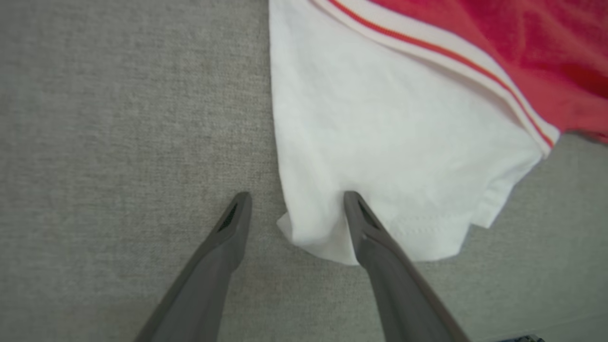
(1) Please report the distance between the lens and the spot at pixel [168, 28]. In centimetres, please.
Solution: Approximately 9.0 cm.
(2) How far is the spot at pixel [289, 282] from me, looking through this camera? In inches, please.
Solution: I'd estimate 4.2 in.
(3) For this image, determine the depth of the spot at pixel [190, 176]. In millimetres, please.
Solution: About 93 mm from the camera.
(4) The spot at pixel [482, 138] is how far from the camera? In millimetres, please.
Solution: Roughly 113 mm.
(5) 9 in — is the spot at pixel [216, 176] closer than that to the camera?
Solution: yes
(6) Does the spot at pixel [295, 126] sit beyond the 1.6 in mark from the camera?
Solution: yes
